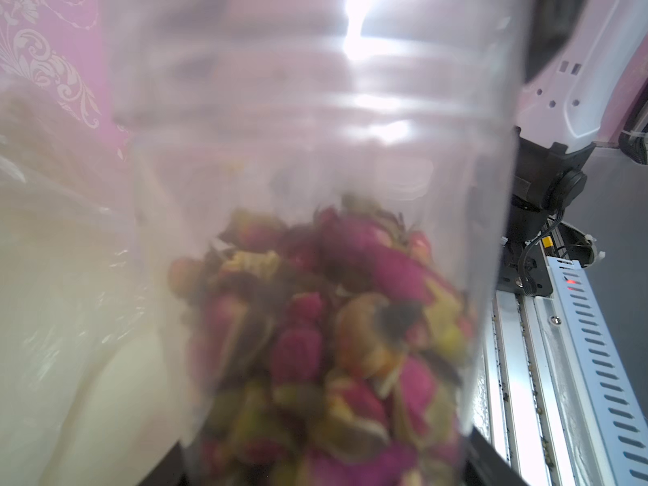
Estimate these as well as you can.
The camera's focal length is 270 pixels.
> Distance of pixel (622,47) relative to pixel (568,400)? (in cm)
Straight line: 29.8 centimetres.
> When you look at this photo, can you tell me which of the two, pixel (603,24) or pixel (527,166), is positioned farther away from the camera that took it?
Pixel (527,166), I'd say.
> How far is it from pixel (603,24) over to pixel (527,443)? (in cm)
34.2 centimetres
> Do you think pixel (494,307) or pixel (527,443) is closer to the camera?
Pixel (527,443) is nearer the lens.
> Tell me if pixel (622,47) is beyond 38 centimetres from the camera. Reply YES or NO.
NO
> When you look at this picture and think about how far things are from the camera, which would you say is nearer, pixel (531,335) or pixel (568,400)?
Pixel (568,400) is nearer the lens.
